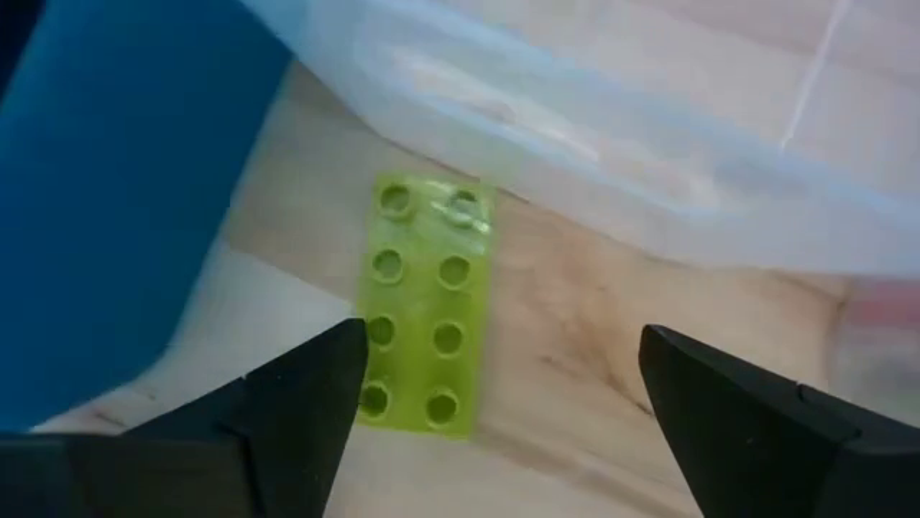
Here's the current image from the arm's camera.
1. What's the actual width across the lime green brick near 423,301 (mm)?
32
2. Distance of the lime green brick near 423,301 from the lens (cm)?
11.9
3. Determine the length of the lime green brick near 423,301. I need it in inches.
2.5
